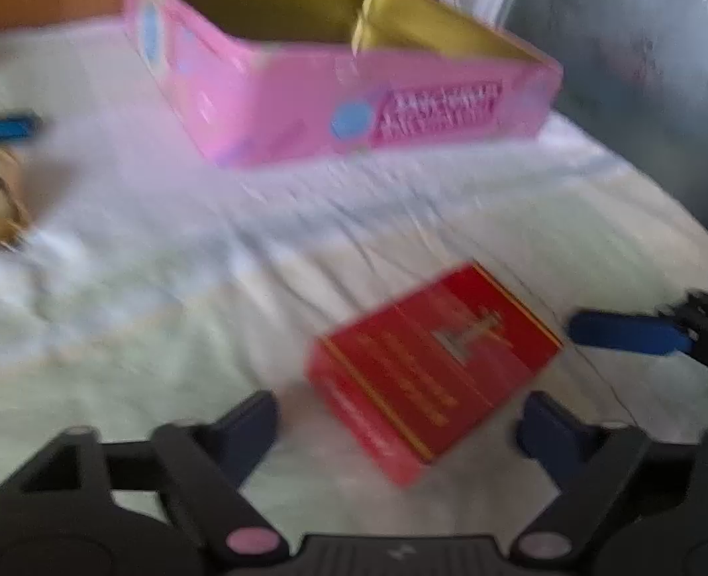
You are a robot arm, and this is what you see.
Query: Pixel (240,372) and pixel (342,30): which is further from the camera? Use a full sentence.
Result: Comparing how far pixel (240,372) and pixel (342,30) are from the camera, the farther is pixel (342,30).
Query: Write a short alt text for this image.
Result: Blurry view of a gripper approaching a small red box on a cloth-covered surface.
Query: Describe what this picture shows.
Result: A black gripper with two dark-tipped fingers reaches toward a small red box with gold markings on a pale, wrinkled cloth, with an open pink container with a gold interior behind it.
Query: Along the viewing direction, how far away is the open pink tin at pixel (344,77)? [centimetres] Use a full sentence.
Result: Relative to the camera, the open pink tin at pixel (344,77) sits at a depth of 24.1 cm.
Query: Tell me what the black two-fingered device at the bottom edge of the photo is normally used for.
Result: Gripping and picking up objects
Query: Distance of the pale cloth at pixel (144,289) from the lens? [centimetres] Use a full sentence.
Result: The camera is separated from the pale cloth at pixel (144,289) by 17.9 cm.
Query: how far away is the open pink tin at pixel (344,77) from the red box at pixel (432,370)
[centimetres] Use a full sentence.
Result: Measured point to point, the red box at pixel (432,370) and the open pink tin at pixel (344,77) are 16.0 cm apart.
